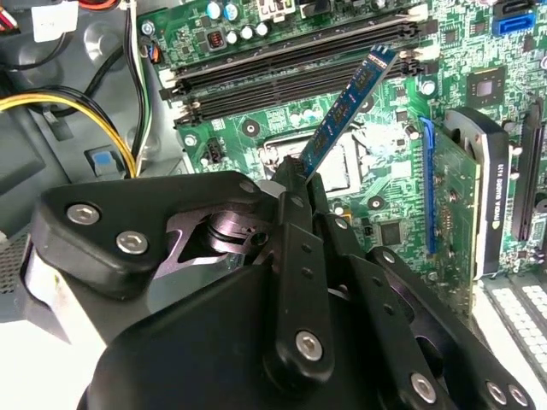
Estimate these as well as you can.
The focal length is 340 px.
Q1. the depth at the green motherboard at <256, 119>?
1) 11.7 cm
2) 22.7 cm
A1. 2) 22.7 cm

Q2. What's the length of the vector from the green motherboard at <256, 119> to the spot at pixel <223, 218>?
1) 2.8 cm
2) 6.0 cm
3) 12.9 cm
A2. 3) 12.9 cm

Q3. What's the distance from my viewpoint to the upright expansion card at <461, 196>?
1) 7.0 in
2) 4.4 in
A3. 1) 7.0 in

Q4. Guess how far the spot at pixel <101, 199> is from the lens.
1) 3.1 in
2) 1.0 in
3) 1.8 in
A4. 1) 3.1 in

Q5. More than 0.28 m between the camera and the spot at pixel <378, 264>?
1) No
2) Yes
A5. 1) No

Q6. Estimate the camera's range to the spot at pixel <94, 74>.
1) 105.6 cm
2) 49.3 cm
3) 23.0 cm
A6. 3) 23.0 cm

